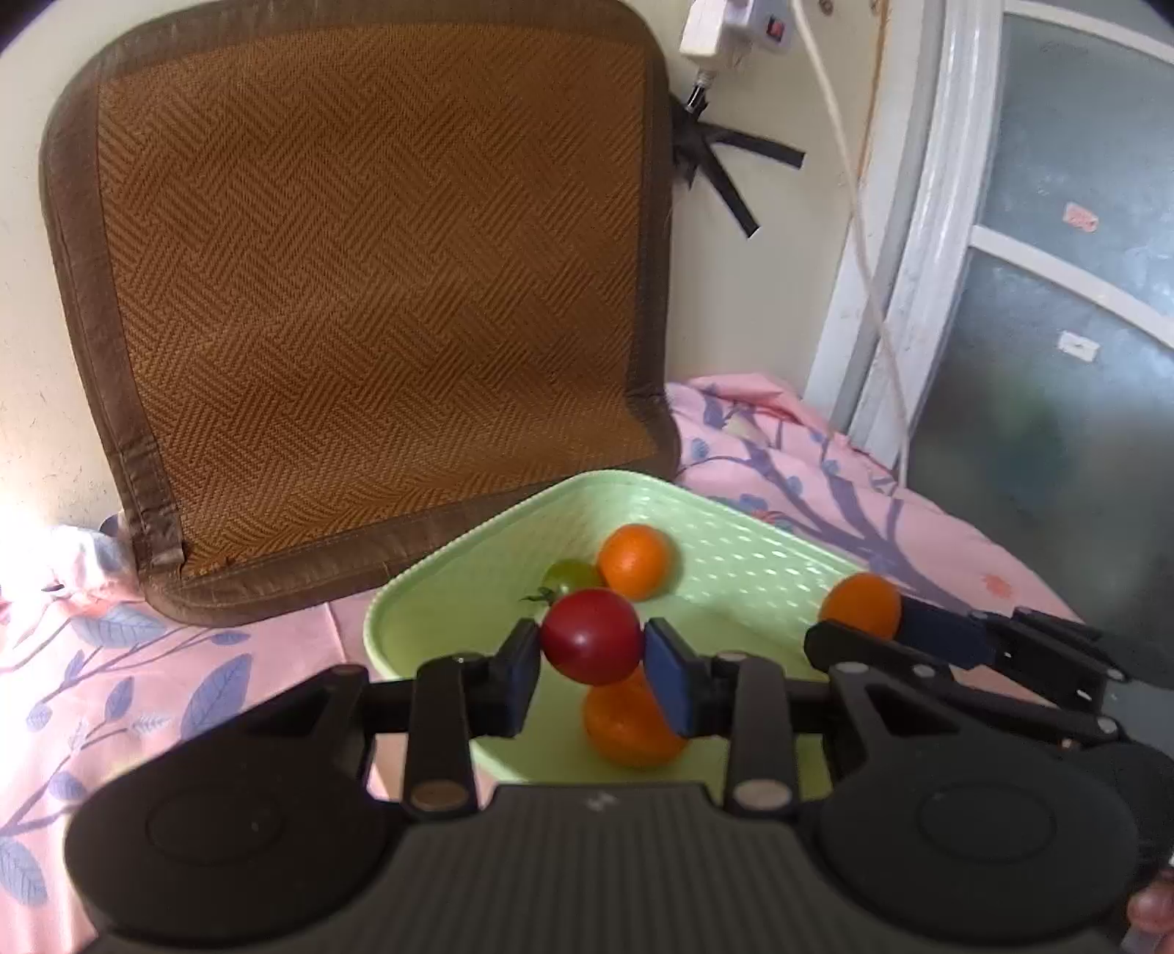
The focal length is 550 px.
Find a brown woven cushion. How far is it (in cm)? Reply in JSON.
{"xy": [367, 257], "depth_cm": 25.4}
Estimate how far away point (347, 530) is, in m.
0.28
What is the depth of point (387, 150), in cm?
22.6
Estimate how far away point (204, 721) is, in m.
0.17
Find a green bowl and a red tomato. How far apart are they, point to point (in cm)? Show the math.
Green bowl: pixel (771, 547), depth ~ 25.1 cm
Red tomato: pixel (591, 635), depth ~ 13.2 cm
Gap in the image plane ~ 8.5 cm
Depth gap = 25.1 - 13.2 = 11.9 cm
Distance = sqrt(gap in the image plane**2 + depth gap**2) = sqrt(8.5**2 + 11.9**2) = 14.6 cm
